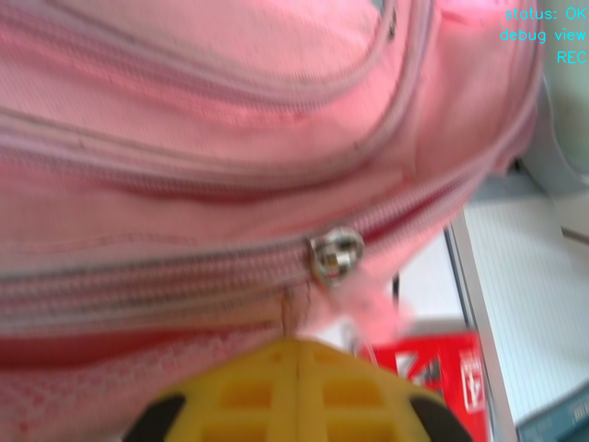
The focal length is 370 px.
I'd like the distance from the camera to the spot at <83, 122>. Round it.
3 in.
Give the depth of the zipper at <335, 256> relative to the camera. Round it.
4 in.
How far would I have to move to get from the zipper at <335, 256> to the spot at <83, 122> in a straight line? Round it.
3 in.
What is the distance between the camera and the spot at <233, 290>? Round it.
4 in.
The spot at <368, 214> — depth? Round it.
4 in.
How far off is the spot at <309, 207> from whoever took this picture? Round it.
5 in.
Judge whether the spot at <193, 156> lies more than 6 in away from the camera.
No.
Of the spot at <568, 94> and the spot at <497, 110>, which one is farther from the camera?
The spot at <568, 94>.
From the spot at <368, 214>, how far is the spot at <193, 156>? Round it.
2 in.
